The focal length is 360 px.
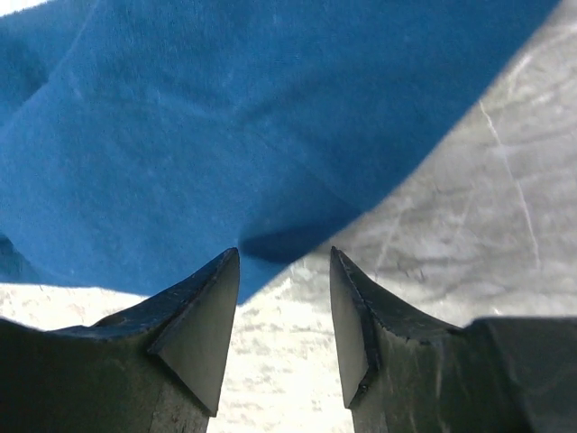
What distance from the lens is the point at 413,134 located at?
0.383 feet

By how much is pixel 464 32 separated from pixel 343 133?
4.5cm

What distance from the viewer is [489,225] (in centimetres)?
12.6

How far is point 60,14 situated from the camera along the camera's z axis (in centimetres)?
13.1

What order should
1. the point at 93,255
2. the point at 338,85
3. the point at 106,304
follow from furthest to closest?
the point at 106,304
the point at 93,255
the point at 338,85

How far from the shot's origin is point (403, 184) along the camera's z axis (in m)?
0.13

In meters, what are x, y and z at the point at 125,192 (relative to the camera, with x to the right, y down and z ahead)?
(-0.070, -0.009, 0.146)

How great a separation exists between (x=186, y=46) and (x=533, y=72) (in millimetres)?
106

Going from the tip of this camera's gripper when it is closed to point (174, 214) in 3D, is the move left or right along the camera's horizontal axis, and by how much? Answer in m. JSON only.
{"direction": "left", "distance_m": 0.046}

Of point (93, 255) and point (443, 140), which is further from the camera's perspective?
point (93, 255)

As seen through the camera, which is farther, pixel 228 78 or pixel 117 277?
pixel 117 277

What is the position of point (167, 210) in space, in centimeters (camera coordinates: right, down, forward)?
(-5.4, -0.2, 14.9)

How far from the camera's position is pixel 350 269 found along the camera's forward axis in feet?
0.39

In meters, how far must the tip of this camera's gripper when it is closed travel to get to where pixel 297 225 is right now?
0.02

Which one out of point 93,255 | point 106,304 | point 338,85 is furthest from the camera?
point 106,304

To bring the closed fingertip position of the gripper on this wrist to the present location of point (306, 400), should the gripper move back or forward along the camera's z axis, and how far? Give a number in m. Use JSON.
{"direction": "forward", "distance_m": 0.051}

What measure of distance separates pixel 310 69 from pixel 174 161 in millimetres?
64

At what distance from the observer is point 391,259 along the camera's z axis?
0.14 m

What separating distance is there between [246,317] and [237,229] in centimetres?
5.9

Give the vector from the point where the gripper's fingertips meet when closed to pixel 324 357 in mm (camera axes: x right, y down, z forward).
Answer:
(20, 55, 31)

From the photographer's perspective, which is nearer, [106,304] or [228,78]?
[228,78]

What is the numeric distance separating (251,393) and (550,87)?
209 millimetres

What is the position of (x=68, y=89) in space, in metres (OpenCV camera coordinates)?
(-0.082, -0.045, 0.127)

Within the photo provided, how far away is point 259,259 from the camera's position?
0.506ft

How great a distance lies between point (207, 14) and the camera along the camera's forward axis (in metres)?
0.11

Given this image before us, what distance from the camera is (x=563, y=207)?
0.12 metres

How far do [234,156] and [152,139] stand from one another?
32 millimetres
